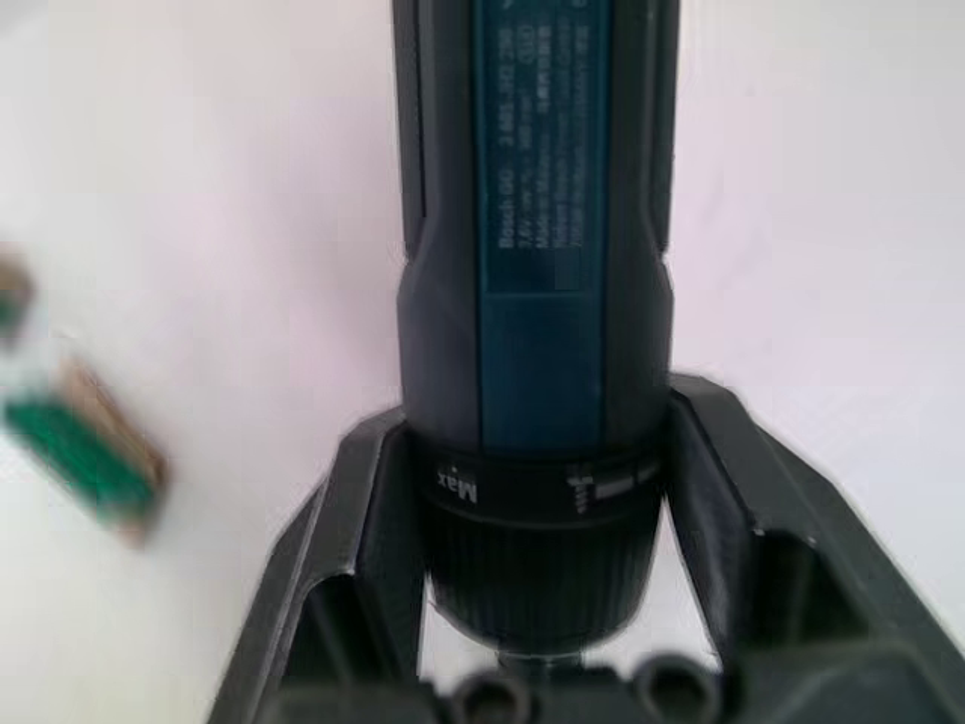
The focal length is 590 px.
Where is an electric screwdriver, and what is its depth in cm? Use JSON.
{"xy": [537, 101], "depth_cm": 6.1}
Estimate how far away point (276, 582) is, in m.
0.063
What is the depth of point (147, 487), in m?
0.150
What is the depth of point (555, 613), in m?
0.081
